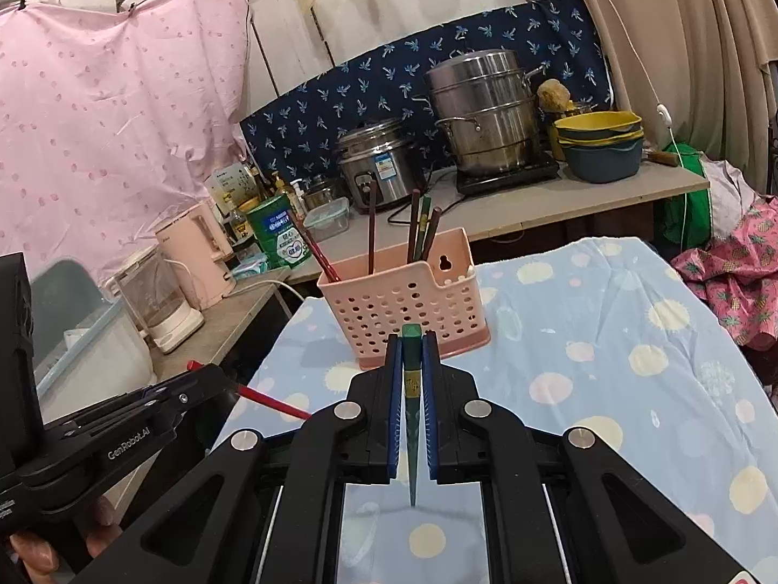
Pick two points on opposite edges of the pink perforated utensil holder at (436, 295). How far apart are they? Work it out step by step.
True size ≈ 18.1 cm
Edge pixels: (338, 324), (477, 285)
Apparent size = √((477 − 338)² + (324 − 285)²) = 144 px
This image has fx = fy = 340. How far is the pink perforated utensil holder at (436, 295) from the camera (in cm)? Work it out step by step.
Distance from the camera = focal length × true size ÷ apparent size = 340 × 18.1 ÷ 144 = 42.7 cm
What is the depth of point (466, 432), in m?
0.071
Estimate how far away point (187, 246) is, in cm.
69.3
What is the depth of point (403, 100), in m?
1.114
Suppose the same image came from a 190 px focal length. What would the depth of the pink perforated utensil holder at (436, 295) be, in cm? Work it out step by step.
Distance from the camera = focal length × true size ÷ apparent size = 190 × 18.1 ÷ 144 = 23.9 cm
